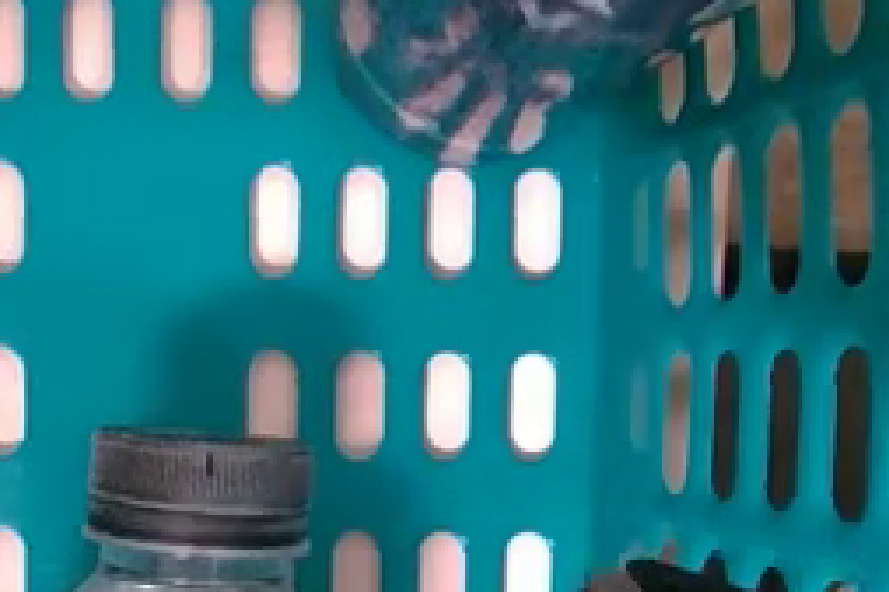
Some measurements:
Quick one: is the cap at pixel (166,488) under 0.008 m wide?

No

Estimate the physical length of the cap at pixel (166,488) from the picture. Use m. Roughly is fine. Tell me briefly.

Around 0.04 m long.

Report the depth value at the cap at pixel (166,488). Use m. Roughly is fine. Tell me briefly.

Roughly 0.23 m.

